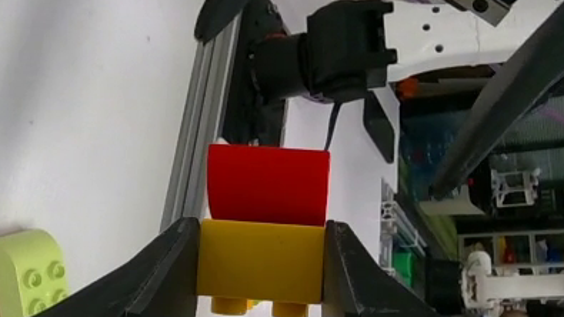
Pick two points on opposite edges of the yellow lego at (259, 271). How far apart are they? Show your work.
True span ≈ 1.9 cm
Opposite edges: (258, 300), (263, 223)
Span in the image = √((263 - 258)² + (300 - 223)²) = 77 px
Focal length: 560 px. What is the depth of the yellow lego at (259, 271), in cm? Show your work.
Distance = focal length × true span / span in the image = 560 × 1.9 / 77 = 13.8 cm
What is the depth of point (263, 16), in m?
0.608
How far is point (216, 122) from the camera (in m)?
0.503
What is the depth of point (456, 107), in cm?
449.7
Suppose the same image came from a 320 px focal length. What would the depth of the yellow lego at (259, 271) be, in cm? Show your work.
Distance = focal length × true span / span in the image = 320 × 1.9 / 77 = 7.9 cm
